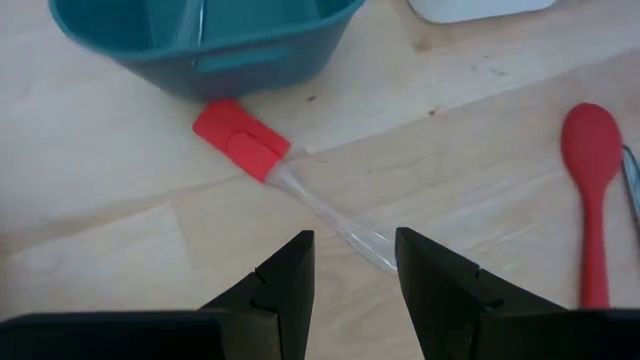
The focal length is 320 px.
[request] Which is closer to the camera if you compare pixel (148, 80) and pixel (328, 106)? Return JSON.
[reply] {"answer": "pixel (148, 80)"}
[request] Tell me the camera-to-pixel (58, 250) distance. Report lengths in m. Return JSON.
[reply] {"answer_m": 0.179}
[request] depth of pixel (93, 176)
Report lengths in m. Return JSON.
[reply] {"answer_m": 0.186}
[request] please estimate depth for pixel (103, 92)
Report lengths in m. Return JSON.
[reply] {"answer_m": 0.194}
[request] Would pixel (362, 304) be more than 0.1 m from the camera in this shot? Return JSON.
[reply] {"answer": true}
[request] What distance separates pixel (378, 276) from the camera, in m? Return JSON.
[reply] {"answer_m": 0.197}
